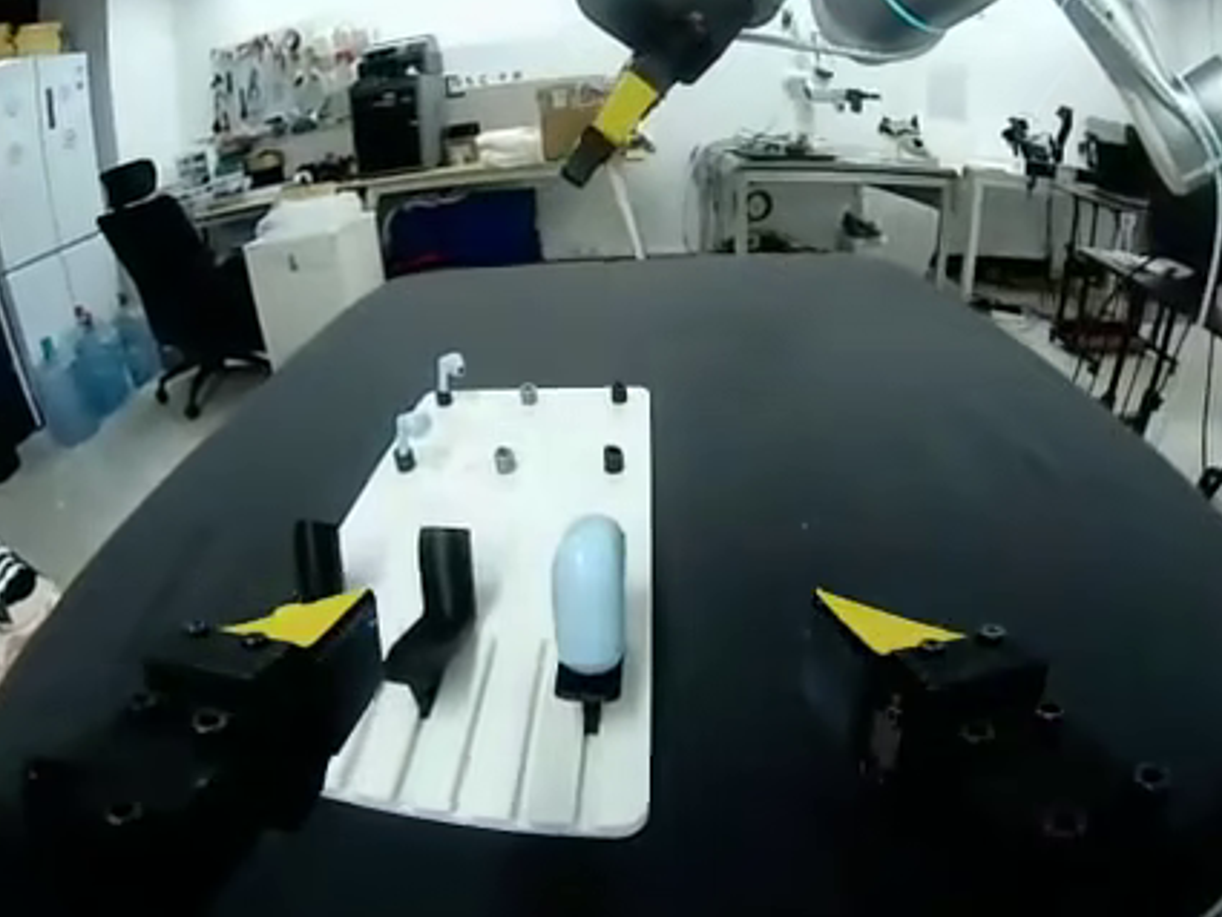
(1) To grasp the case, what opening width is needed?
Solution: 2.2 cm.
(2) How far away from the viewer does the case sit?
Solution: 17.8 cm.
